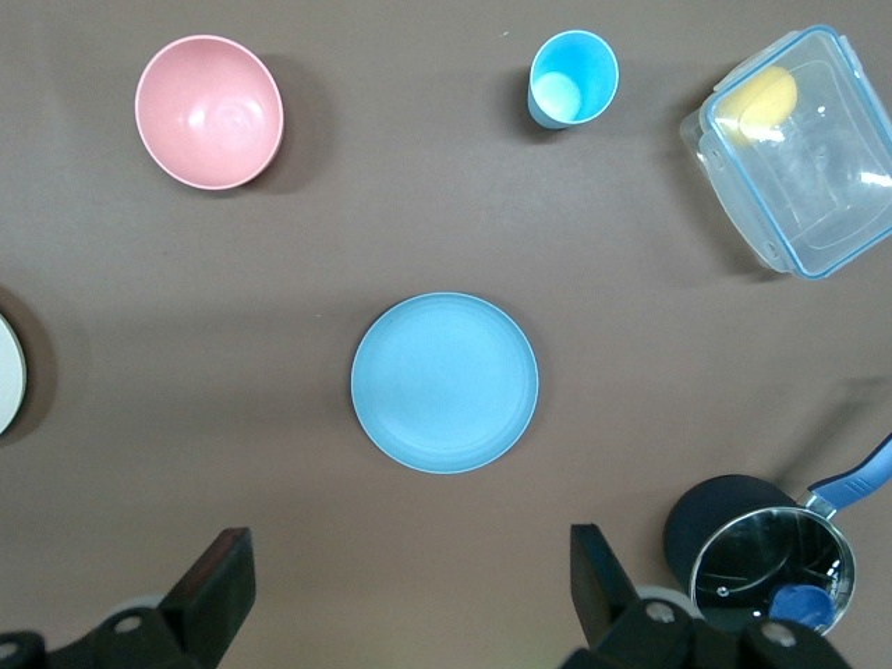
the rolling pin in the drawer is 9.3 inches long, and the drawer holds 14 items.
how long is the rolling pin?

9.3 inches

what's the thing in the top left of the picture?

it's a pink bowl.

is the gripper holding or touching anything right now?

no, nothing

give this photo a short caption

colorful kitchenware on a gray-brown surface

Please estimate how far the blue plate located at 443,383 lies ahead of the gripper tips along its pointing axis.

43.1 cm.

